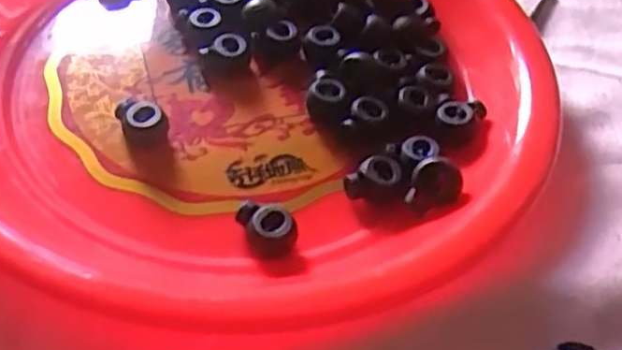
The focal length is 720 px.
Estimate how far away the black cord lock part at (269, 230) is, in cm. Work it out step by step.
Edge pixels: (236, 221), (296, 222)
Real span ~ 2.1 cm
Span in pixels = sqrt((296 - 236)**2 + (222 - 221)**2) = 60 px
Depth = focal length * real span / span in pixels = 720 * 2.1 / 60 = 25.2 cm
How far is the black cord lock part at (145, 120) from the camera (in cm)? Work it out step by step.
Edge pixels: (116, 118), (167, 118)
Real span ~ 2.0 cm
Span in pixels = 167 - 116 = 51 px
Depth = focal length * real span / span in pixels = 720 * 2.0 / 51 = 28.2 cm
